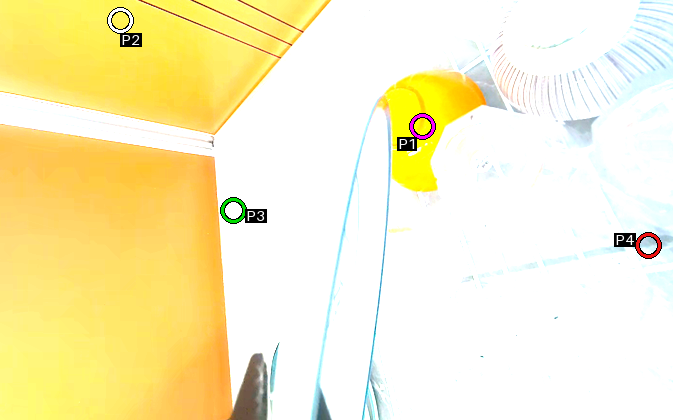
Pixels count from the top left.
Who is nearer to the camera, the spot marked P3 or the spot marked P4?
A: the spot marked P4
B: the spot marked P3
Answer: A
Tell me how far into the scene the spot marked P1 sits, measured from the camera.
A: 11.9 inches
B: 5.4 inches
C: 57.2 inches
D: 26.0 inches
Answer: A
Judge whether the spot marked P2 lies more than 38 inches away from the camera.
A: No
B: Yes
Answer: A
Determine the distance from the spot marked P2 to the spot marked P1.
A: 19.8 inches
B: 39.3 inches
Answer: A
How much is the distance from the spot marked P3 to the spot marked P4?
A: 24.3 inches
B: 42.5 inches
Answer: A
